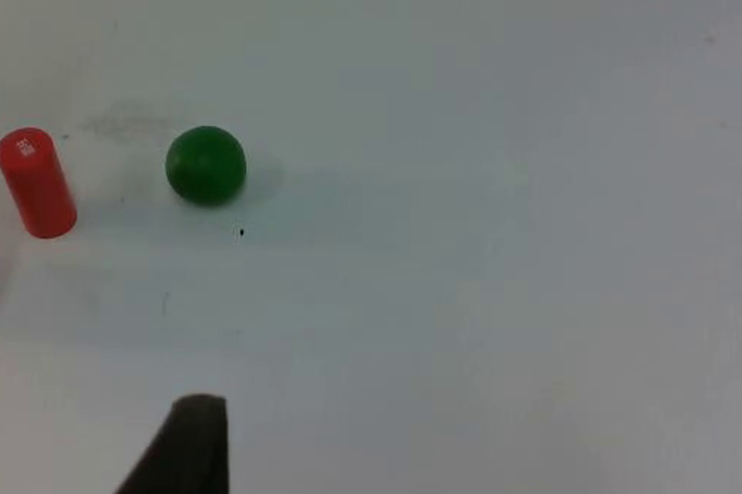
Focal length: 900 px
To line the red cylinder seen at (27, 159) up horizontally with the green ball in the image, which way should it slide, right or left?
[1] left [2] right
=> 2
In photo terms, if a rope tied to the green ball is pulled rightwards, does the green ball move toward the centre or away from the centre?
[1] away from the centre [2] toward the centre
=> 2
